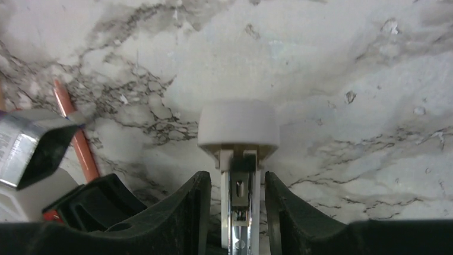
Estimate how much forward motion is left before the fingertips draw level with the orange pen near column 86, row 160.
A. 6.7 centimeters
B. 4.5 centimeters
A
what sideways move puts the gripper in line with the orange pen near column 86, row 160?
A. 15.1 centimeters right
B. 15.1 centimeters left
B
